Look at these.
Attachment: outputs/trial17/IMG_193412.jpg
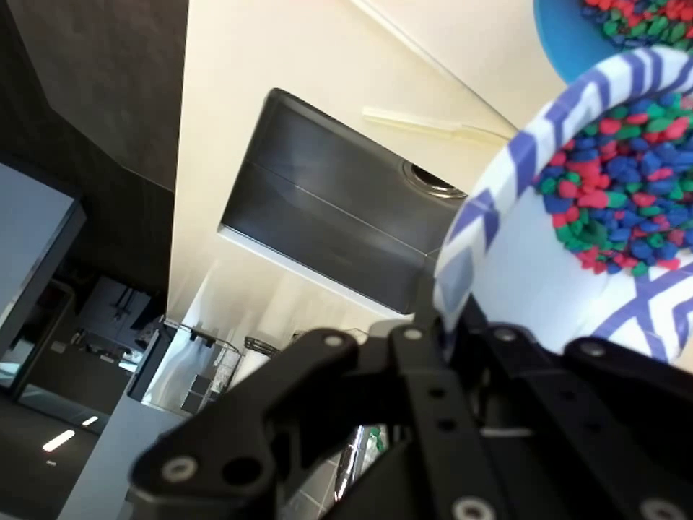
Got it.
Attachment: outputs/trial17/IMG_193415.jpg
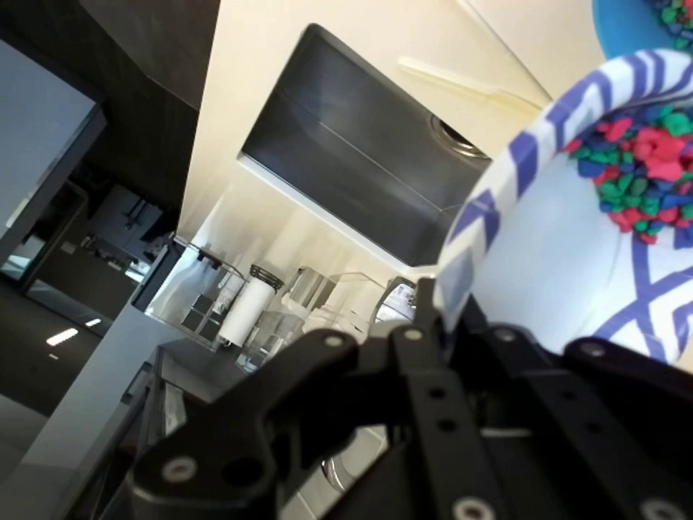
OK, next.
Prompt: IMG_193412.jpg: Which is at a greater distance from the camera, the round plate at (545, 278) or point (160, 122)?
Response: point (160, 122)

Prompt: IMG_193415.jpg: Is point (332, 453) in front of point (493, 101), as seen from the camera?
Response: yes

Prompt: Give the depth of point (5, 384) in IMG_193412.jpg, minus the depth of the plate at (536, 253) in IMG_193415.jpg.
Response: 437.7 cm

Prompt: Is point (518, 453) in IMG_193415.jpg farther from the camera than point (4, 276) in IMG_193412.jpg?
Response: no

